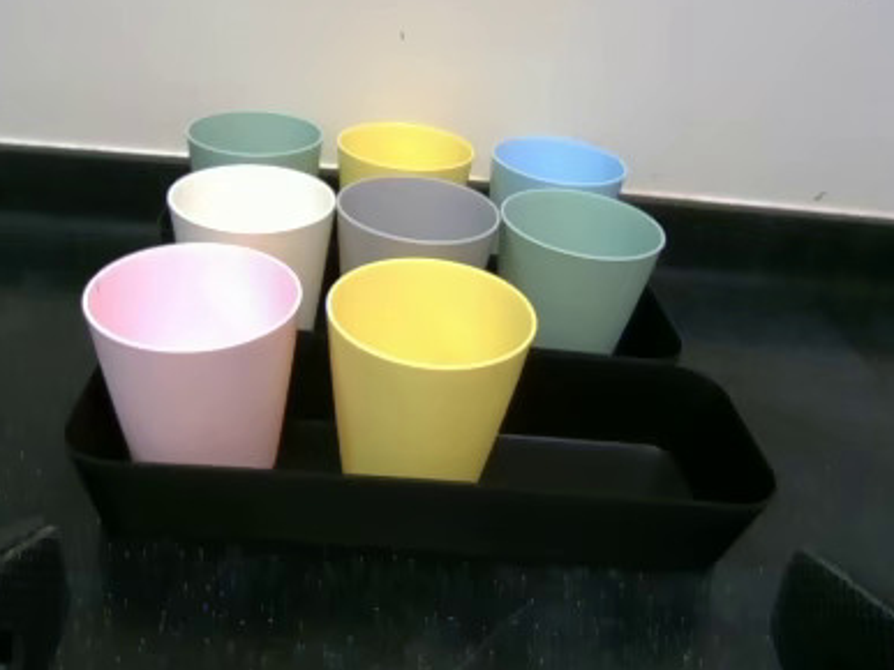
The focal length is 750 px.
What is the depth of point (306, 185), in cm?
37.4
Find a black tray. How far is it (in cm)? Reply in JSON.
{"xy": [652, 509], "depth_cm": 25.4}
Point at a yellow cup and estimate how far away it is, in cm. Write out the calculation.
Position in the image: (430, 317)
Opposite edges: (430, 259), (430, 477)
Size in pixels = 477 - 259 = 218 px
Real size: about 8.4 cm
Depth = focal length * real size / size in pixels = 750 * 8.4 / 218 = 28.9 cm
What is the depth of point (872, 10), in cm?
42.2
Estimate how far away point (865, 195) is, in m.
0.48
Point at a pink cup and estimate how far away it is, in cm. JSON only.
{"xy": [190, 303], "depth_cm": 29.5}
